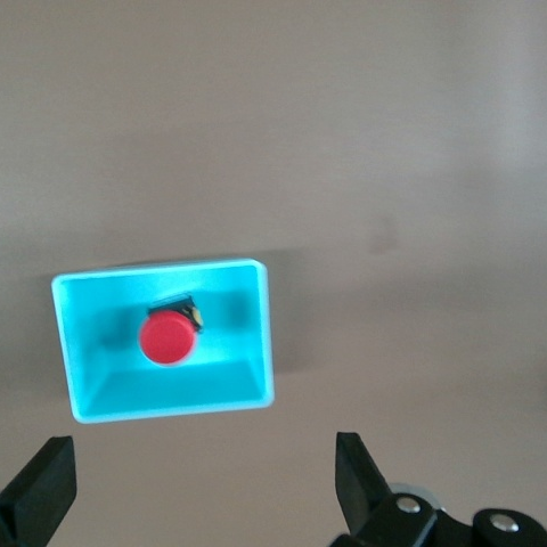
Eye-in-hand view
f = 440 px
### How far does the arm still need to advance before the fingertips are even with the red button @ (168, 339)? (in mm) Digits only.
143

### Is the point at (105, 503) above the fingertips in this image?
no

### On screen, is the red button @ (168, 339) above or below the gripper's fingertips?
above

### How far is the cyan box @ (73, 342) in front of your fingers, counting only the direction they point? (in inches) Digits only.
6.4

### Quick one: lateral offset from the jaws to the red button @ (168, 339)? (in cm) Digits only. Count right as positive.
-3.7

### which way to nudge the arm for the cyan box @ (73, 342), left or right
left

